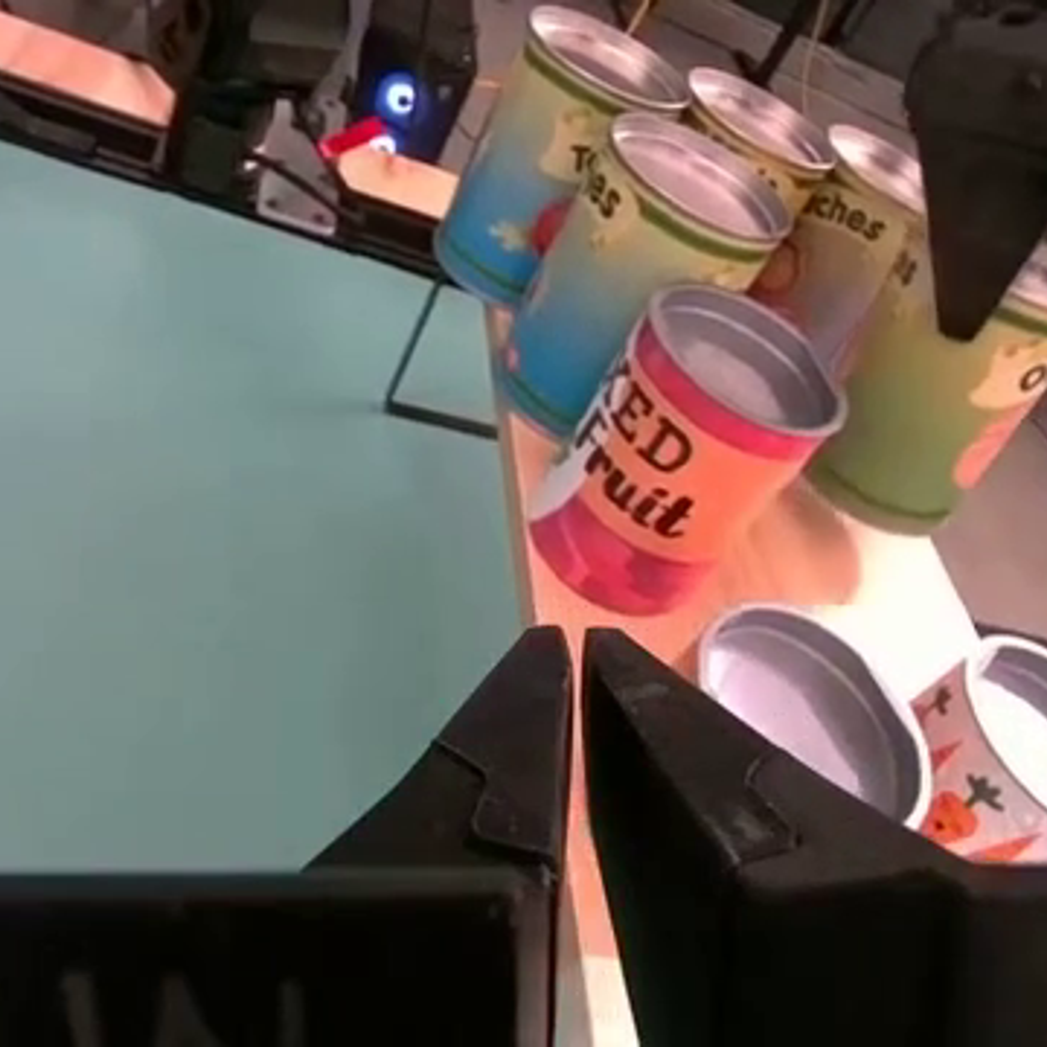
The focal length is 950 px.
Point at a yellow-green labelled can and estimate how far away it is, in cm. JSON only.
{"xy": [737, 114], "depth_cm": 36.1}
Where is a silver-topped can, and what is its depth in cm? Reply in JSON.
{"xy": [679, 219], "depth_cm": 28.5}
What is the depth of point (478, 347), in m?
0.62
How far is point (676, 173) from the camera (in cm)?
29.8
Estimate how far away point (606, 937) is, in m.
0.22
